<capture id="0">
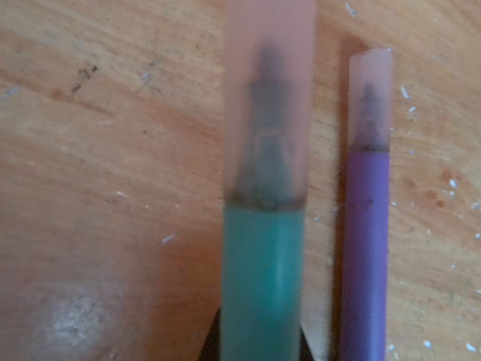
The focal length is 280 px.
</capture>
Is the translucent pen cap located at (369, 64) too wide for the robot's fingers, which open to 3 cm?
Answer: no
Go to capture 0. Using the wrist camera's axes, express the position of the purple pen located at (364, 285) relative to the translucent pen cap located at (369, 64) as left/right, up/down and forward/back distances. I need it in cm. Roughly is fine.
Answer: left: 1, then down: 7, then back: 1
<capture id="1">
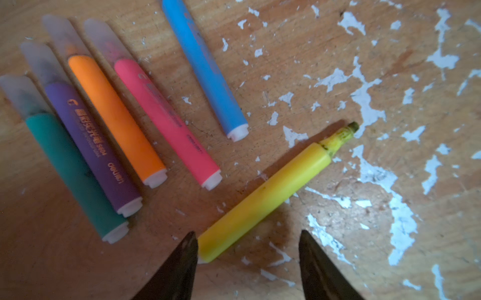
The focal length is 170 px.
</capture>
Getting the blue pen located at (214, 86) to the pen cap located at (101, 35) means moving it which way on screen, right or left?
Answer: left
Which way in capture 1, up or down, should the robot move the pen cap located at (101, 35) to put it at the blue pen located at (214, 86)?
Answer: down
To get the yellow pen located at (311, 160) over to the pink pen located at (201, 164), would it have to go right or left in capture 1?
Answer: left
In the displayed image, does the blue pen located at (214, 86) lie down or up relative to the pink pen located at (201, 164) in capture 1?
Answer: up
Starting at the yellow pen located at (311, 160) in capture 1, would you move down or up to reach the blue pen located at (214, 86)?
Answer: up
